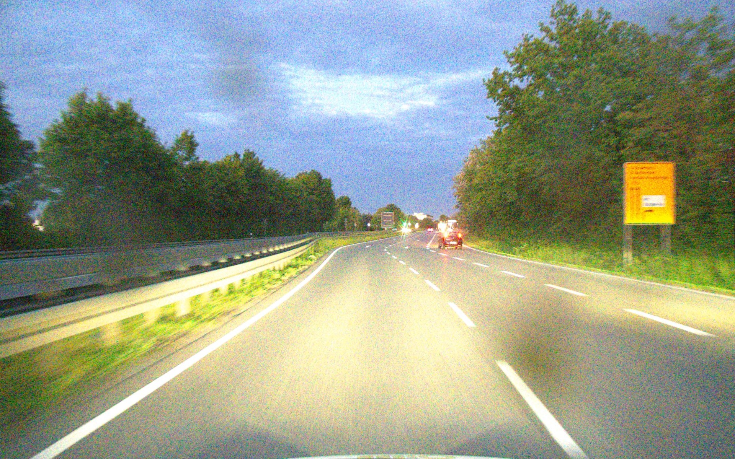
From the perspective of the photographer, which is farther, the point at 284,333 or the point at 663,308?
the point at 663,308

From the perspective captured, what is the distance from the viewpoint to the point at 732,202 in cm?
2452

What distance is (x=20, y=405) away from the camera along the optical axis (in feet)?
17.0

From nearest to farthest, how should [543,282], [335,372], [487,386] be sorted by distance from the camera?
1. [487,386]
2. [335,372]
3. [543,282]

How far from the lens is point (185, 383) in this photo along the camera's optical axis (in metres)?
6.13

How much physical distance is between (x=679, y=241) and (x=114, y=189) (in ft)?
114

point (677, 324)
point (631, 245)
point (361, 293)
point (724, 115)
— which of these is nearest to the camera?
point (677, 324)

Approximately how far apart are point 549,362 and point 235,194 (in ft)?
214

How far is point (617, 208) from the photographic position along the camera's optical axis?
3528 centimetres

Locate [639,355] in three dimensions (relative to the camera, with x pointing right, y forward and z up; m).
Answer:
(3.45, 8.04, -1.61)

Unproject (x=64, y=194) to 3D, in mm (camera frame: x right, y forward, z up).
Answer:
(-19852, 39756, 1886)

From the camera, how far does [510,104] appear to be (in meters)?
51.0

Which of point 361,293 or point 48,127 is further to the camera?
point 48,127

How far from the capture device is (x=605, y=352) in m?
8.30

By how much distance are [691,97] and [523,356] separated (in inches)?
992

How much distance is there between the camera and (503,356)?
7752 mm

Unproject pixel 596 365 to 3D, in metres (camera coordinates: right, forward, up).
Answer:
(2.65, 7.32, -1.58)

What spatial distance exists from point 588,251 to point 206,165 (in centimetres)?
4322

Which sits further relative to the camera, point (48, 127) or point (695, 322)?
point (48, 127)

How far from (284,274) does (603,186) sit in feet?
86.3

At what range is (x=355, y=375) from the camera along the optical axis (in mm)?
6633

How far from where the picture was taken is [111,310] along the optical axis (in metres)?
6.83

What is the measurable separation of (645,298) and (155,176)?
38364 mm
